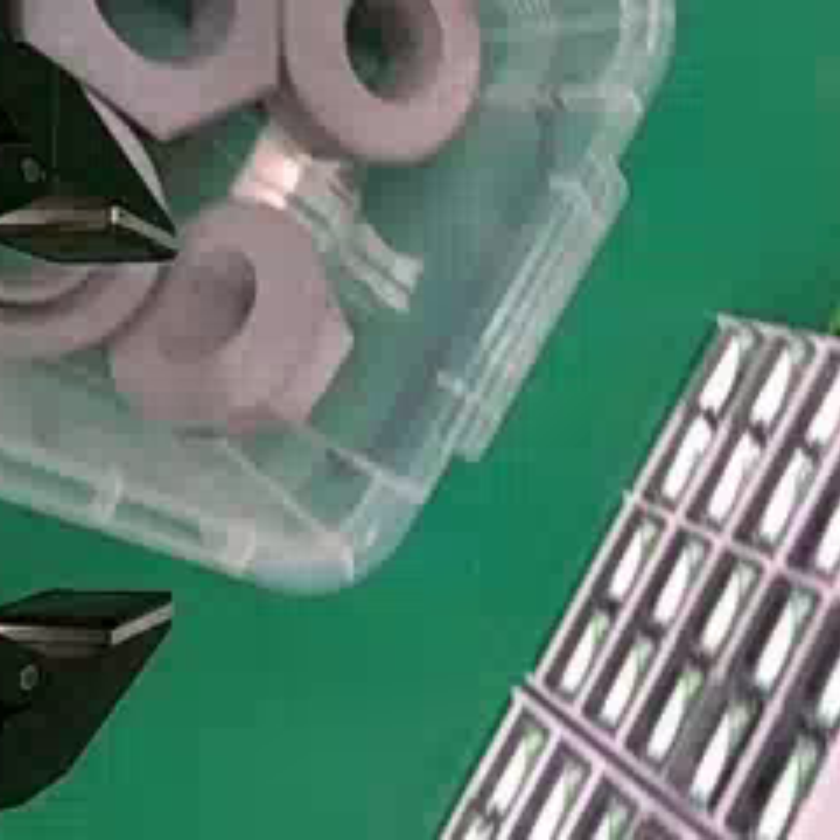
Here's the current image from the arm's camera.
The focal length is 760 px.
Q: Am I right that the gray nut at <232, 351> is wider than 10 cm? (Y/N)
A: N
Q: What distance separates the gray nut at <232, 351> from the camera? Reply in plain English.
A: Roughly 29.1 cm from the viewpoint.
